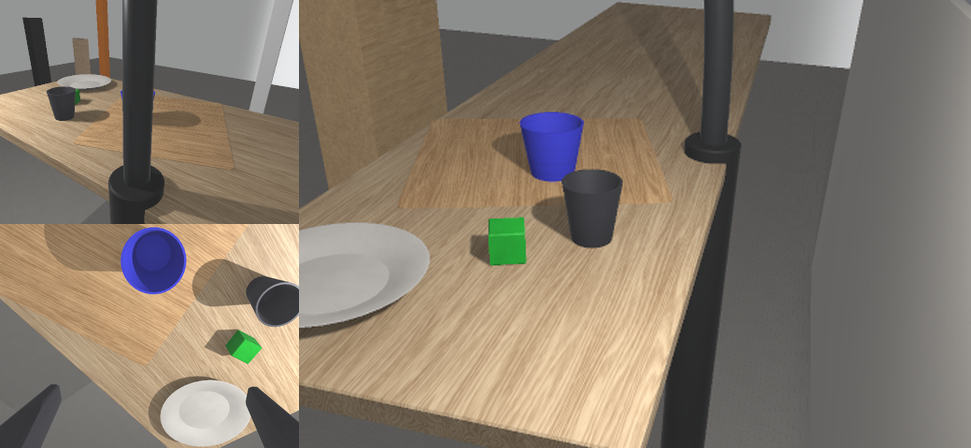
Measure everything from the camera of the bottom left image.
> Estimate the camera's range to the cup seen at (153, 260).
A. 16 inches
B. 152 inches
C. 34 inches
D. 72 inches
A
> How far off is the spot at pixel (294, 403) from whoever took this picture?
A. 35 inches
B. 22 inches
B
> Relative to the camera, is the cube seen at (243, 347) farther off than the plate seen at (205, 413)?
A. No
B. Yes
A
